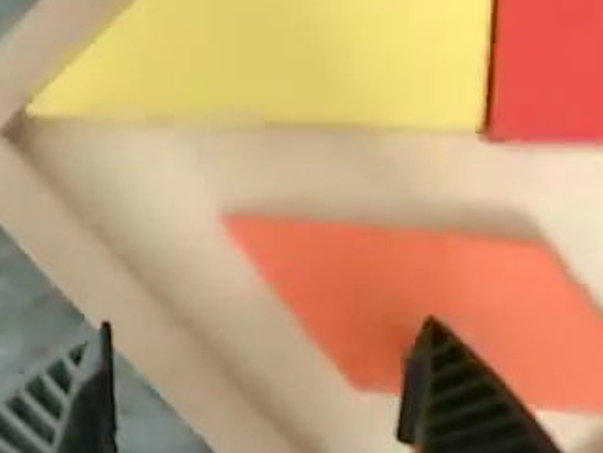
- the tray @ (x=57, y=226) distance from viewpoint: 12.4 centimeters
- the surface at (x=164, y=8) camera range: 12.2 centimeters
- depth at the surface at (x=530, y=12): 12.5 centimeters
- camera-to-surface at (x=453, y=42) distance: 12.6 centimeters
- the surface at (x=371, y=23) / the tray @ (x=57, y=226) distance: 5.4 centimeters
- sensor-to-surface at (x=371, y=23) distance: 12.5 centimeters
